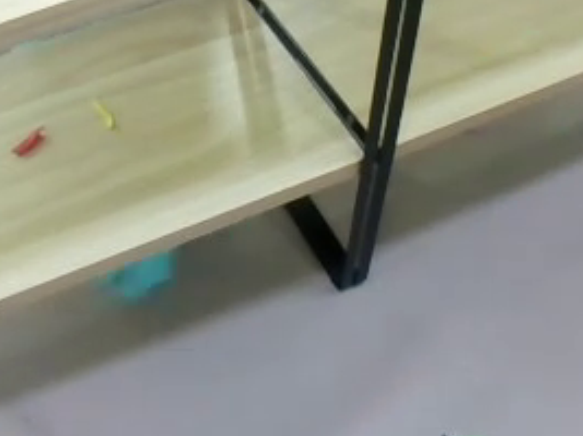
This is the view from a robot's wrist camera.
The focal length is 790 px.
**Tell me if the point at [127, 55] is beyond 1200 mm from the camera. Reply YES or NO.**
NO

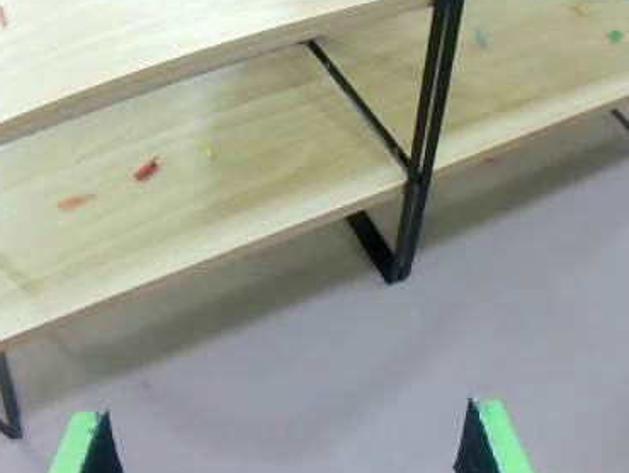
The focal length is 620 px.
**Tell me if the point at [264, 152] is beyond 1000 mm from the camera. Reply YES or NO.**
NO

